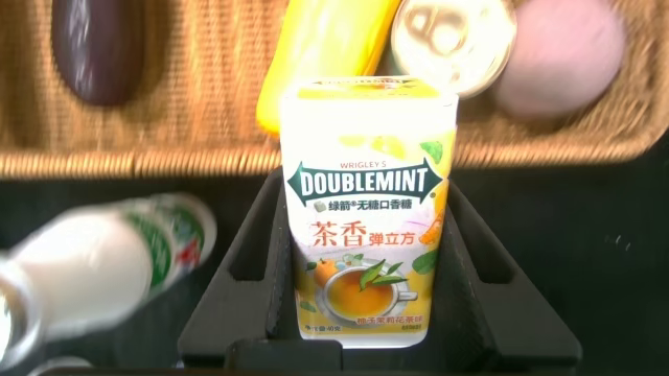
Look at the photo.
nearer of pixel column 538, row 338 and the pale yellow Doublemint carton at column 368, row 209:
pixel column 538, row 338
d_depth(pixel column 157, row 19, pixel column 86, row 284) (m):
0.089
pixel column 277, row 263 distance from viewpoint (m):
0.081
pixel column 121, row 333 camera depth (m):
0.248
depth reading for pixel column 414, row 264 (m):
0.091
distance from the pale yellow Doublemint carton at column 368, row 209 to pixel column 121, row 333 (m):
0.252
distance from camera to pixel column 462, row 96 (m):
0.187
